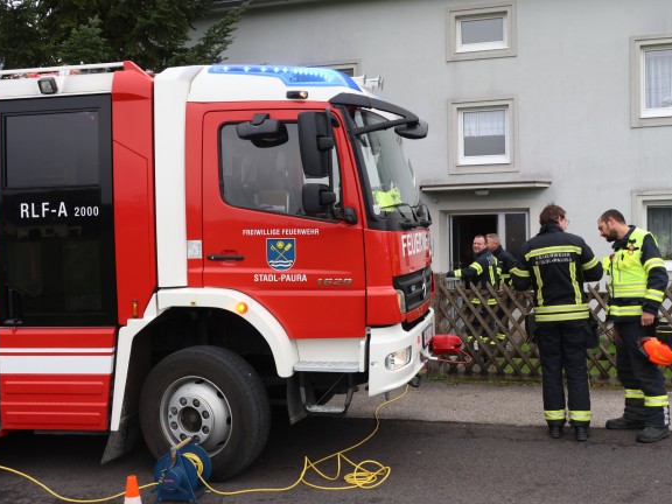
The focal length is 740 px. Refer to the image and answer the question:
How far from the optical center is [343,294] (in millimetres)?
4933

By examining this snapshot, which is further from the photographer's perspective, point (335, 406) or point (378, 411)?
point (378, 411)

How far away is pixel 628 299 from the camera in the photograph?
19.4 ft

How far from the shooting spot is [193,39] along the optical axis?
14.1m

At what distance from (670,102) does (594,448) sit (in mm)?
8680

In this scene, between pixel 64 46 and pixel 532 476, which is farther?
pixel 64 46

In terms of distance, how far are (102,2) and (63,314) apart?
736 cm

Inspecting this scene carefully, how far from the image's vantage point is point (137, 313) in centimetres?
515

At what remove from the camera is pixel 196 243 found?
5100 millimetres

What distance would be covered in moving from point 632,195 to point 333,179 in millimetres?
9091

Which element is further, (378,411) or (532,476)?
(378,411)

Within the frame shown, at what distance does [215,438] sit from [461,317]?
387 centimetres

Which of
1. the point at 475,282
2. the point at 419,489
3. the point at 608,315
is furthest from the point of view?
the point at 475,282

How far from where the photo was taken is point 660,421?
19.1ft

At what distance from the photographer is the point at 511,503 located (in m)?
4.61

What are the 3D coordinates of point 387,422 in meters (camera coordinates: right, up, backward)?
(0.47, -1.54, -6.61)

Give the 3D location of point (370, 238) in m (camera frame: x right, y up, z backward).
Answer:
(0.23, 0.09, -4.90)

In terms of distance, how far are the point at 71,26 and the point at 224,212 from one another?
23.9 feet

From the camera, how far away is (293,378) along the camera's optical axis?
517cm

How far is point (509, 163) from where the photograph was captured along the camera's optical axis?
13.0 m

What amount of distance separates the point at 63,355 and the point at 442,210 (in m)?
9.21

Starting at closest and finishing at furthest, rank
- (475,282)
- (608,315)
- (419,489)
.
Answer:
(419,489), (608,315), (475,282)

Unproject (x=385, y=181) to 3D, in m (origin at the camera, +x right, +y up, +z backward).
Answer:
(0.36, 0.51, -5.33)
